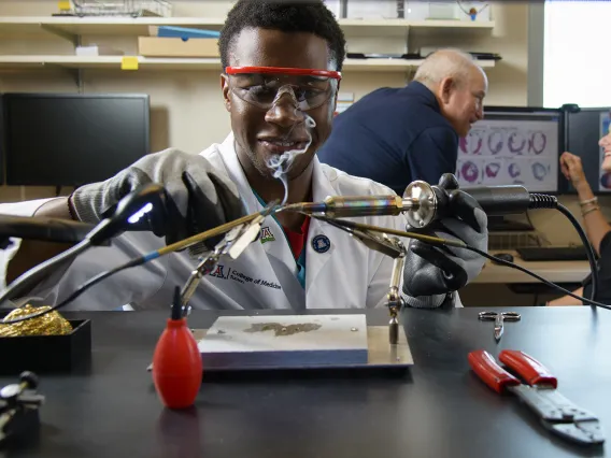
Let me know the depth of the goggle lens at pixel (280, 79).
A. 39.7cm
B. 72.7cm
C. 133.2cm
C. 133.2cm

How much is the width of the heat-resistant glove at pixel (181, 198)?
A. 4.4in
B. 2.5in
A. 4.4in

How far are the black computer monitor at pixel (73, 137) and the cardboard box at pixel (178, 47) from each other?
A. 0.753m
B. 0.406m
B. 0.406m

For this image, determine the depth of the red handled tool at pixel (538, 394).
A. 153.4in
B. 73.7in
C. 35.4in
C. 35.4in

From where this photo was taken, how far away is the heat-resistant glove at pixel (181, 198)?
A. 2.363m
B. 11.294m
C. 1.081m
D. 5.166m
C. 1.081m

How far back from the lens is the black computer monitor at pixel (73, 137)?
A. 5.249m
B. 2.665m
B. 2.665m

